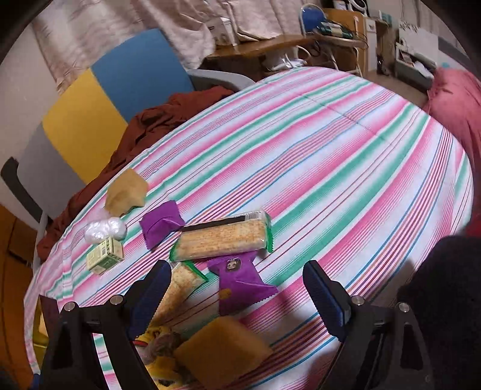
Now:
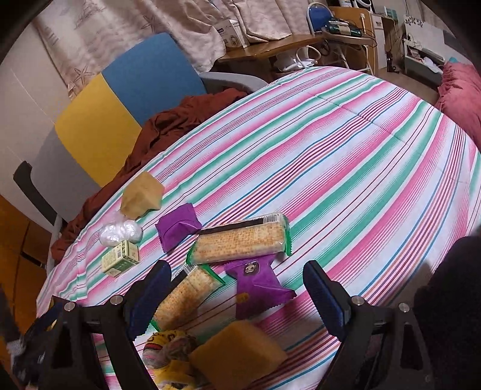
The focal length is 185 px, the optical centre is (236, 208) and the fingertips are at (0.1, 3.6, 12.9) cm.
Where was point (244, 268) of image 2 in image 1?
[226, 264]
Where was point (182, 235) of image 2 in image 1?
[166, 232]
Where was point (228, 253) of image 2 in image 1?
[210, 250]
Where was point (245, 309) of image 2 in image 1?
[228, 305]
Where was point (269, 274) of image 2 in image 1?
[251, 270]
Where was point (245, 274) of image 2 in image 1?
[227, 270]
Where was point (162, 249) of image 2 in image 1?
[146, 246]
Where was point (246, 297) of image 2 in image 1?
[229, 293]
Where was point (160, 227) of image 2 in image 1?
[144, 224]
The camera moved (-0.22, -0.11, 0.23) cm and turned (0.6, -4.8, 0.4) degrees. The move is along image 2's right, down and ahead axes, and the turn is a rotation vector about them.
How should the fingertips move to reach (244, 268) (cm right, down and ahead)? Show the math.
Match in image 1: (226, 264)
Lens distortion: small
Corrected for the turn = (226, 264) rotated by (-0.6, 4.8, -0.4) degrees = (242, 266)
Disparity in x = 242 − 244 = -2 px, too small to triangulate
Estimated depth ≈ 16.6 cm
Right of the camera ≈ 0.8 cm
Down from the camera ≈ 5.6 cm
Offset = (right, down, depth) − fingertips = (0.8, 5.6, 16.6) − (0.1, 3.6, 12.9) = (0.7, 2.0, 3.7) cm
Between the fingers? no
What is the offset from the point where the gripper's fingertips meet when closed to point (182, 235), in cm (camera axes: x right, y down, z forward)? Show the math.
Match in image 1: (166, 232)
Lens distortion: small
Corrected for the turn = (166, 232) rotated by (-0.6, 4.8, -0.4) degrees = (183, 234)
Disparity in x = 183 − 182 = 1 px, too small to triangulate
Estimated depth ≈ 23.9 cm
Right of the camera ≈ -7.2 cm
Down from the camera ≈ 3.6 cm
Offset = (right, down, depth) − fingertips = (-7.2, 3.6, 23.9) − (0.1, 3.6, 12.9) = (-7.3, 0.0, 11.0) cm
Between the fingers? no
